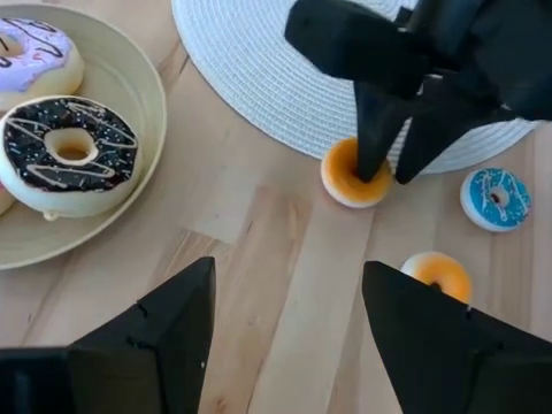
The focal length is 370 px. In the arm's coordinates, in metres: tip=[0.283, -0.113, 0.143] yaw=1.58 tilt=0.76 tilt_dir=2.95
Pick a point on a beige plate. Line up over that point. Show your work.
Beige plate: at (18, 240)
Where the gripper would land: (237, 323)
Error right in the image ≈ -0.139 m
Error up in the image ≈ 0.047 m
Image right, in the arm's axes = (cos(yaw), sin(yaw)) = (cos(1.58), sin(1.58)) = (-0.009, 1.000)
Image up, in the arm's axes = (-sin(yaw), cos(yaw)) = (-1.000, -0.009)
Move = error right × image right + error up × image up = -0.139 × (-0.009, 1.000) + 0.047 × (-1.000, -0.009) = (-0.046, -0.139) m
New position = tip + move = (0.283, -0.113) + (-0.046, -0.139) = (0.237, -0.252) m
Distance to move = √((-0.046)² + (-0.139)²) = 0.146 m
Lined up to begin with (within 0.02 m)? 0.146 ≥ 0.02, so no
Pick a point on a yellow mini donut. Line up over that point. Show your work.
Yellow mini donut: at (358, 194)
Where the gripper would land: (237, 323)
Error right in the image ≈ 0.078 m
Error up in the image ≈ 0.084 m
Image right, in the arm's axes = (cos(yaw), sin(yaw)) = (cos(1.58), sin(1.58)) = (-0.009, 1.000)
Image up, in the arm's axes = (-sin(yaw), cos(yaw)) = (-1.000, -0.009)
Move = error right × image right + error up × image up = 0.078 × (-0.009, 1.000) + 0.084 × (-1.000, -0.009) = (-0.085, 0.077) m
New position = tip + move = (0.283, -0.113) + (-0.085, 0.077) = (0.198, -0.036) m
Distance to move = √((-0.085)² + 0.077²) = 0.115 m
Lined up to begin with (within 0.02 m)? 0.115 ≥ 0.02, so no
